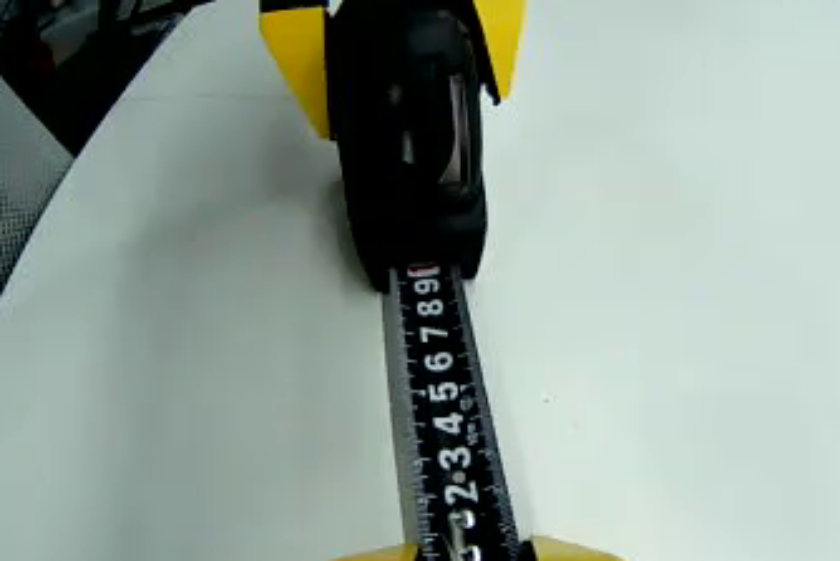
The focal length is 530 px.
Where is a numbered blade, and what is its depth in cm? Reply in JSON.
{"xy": [451, 471], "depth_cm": 13.0}
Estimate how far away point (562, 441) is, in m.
0.145
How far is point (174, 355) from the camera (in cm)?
16.8
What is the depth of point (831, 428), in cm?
13.9
